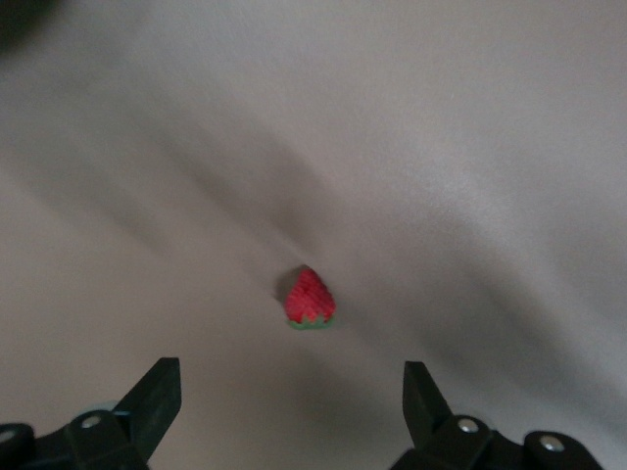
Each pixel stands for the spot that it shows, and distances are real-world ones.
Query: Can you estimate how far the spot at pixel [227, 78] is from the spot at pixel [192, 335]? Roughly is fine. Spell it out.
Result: seventeen centimetres
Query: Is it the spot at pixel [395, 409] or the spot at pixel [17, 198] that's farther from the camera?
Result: the spot at pixel [395, 409]
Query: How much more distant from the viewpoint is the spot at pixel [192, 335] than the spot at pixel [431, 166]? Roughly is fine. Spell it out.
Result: four centimetres
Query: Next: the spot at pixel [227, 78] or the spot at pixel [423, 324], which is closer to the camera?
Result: the spot at pixel [227, 78]
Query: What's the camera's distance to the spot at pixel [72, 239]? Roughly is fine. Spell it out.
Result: twenty-four centimetres
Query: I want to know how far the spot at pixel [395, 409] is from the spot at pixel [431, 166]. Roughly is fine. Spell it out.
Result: eighteen centimetres
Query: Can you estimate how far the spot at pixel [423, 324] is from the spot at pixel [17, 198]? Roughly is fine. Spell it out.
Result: twenty-seven centimetres
